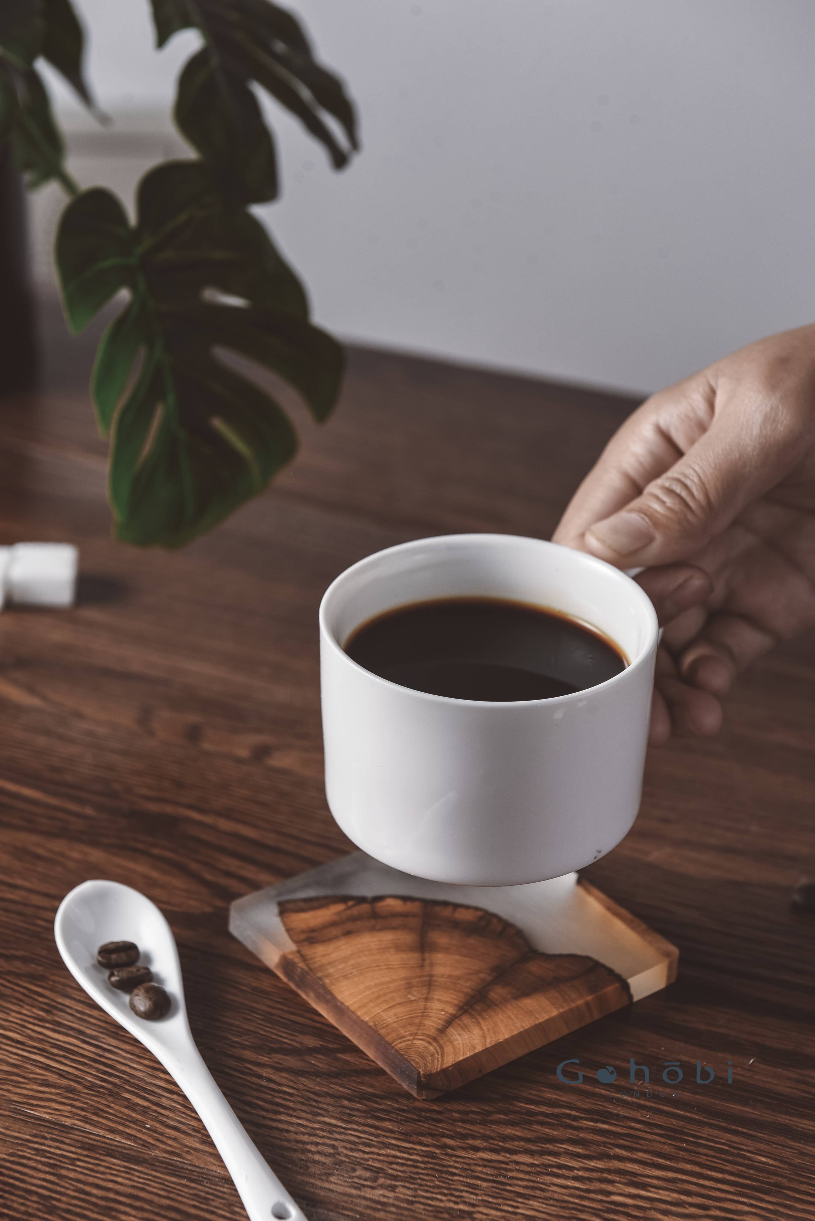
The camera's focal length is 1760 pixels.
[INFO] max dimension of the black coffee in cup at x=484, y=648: 75 millimeters.
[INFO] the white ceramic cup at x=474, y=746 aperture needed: 87 millimeters.
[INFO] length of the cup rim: 85 millimeters.
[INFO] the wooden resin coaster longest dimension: 121 millimeters.
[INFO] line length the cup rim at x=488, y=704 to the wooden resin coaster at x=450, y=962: 98 millimeters.
